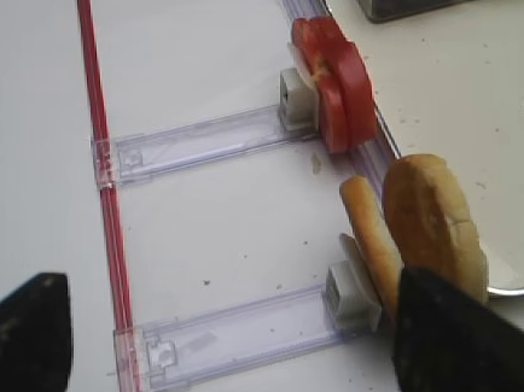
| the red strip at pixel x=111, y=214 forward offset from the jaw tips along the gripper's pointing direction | 248 mm. |
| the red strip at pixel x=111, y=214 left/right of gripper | Left. |
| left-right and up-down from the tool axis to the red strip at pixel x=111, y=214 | 76 mm to the left, 95 mm down. |
